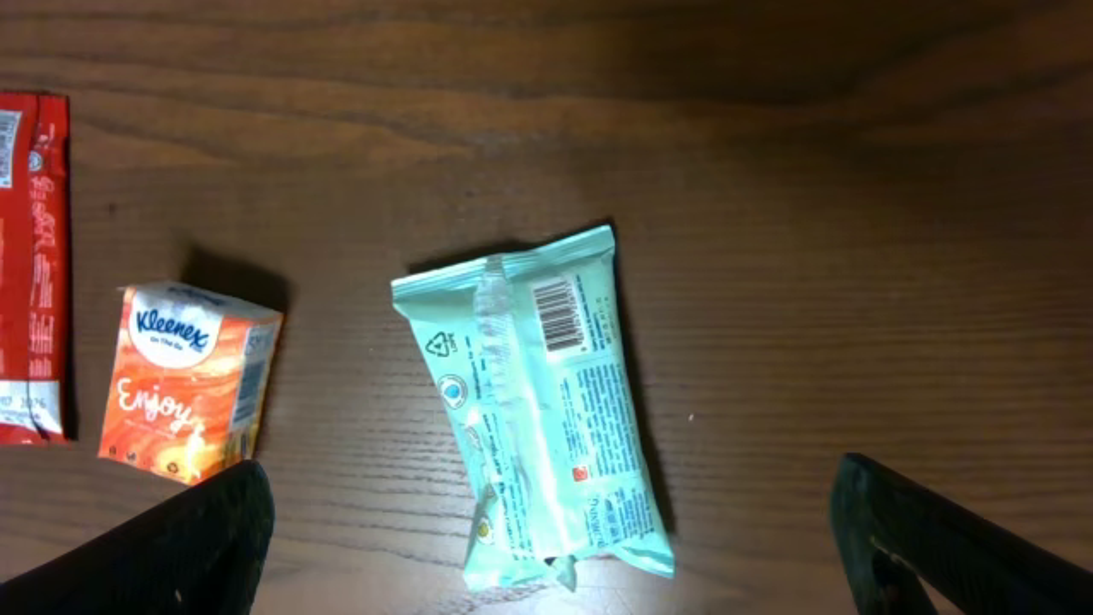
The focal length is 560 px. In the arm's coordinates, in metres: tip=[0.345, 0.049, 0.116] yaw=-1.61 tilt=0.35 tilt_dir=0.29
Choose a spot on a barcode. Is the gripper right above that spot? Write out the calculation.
Barcode: pixel (555, 301)
Where the gripper would land: (577, 376)
Gap right in the picture: about -0.008 m
Gap up in the picture: about 0.026 m
Picture right, in the arm's axes = (cos(yaw), sin(yaw)) = (cos(-1.61), sin(-1.61)) = (-0.039, -0.999)
Picture up, in the arm's axes = (-sin(yaw), cos(yaw)) = (0.999, -0.039)
Move = gap right * picture right + gap up * picture up = -0.008 * (-0.039, -0.999) + 0.026 * (0.999, -0.039) = (0.026, 0.007) m
Goal = tip + move = (0.345, 0.049) + (0.026, 0.007) = (0.371, 0.056) m
Distance to move = sqrt(0.026^2 + 0.007^2) = 0.027 m
Lined up (within 0.02 m)? 0.027 >= 0.02, so no
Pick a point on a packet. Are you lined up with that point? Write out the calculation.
Packet: pixel (509, 315)
Where the gripper would land: (577, 376)
Gap right in the picture: about -0.024 m
Gap up in the picture: about 0.021 m
Picture right, in the arm's axes = (cos(yaw), sin(yaw)) = (cos(-1.61), sin(-1.61)) = (-0.039, -0.999)
Picture up, in the arm's axes = (-sin(yaw), cos(yaw)) = (0.999, -0.039)
Move = gap right * picture right + gap up * picture up = -0.024 * (-0.039, -0.999) + 0.021 * (0.999, -0.039) = (0.022, 0.023) m
Goal = tip + move = (0.345, 0.049) + (0.022, 0.023) = (0.367, 0.072) m
Distance to move = sqrt(0.022^2 + 0.023^2) = 0.032 m
Lined up (within 0.02 m)? 0.032 >= 0.02, so no
